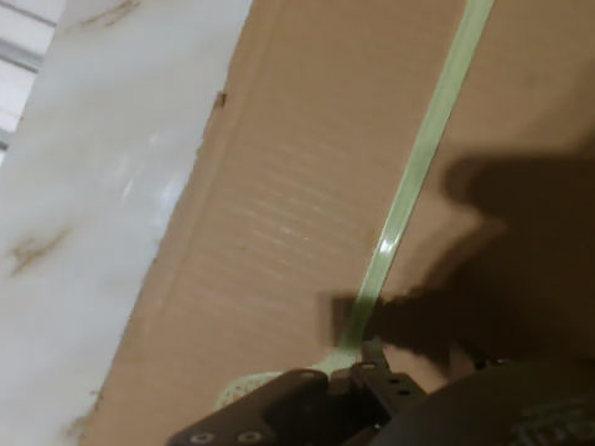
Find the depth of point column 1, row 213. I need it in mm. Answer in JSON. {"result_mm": 309}
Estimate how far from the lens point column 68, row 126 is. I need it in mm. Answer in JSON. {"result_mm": 306}
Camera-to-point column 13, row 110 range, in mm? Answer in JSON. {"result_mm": 309}
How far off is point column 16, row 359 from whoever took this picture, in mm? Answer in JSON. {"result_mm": 309}
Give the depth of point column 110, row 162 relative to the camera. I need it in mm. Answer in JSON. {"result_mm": 305}
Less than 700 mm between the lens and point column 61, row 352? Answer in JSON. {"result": true}
